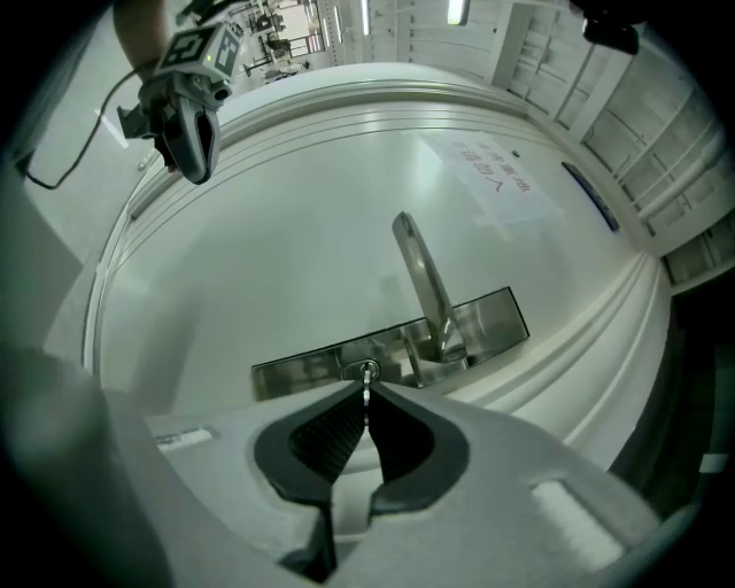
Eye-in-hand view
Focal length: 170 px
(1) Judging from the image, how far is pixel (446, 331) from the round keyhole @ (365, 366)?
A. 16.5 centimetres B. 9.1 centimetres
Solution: B
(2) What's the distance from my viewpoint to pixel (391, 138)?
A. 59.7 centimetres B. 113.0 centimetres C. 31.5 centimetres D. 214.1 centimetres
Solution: C
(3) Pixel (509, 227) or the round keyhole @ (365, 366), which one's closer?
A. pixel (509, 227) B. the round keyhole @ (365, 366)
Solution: B
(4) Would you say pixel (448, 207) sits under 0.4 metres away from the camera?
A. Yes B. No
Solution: A
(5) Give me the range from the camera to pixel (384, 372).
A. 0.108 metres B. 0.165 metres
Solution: B
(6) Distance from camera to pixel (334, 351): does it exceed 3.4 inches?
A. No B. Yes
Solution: B
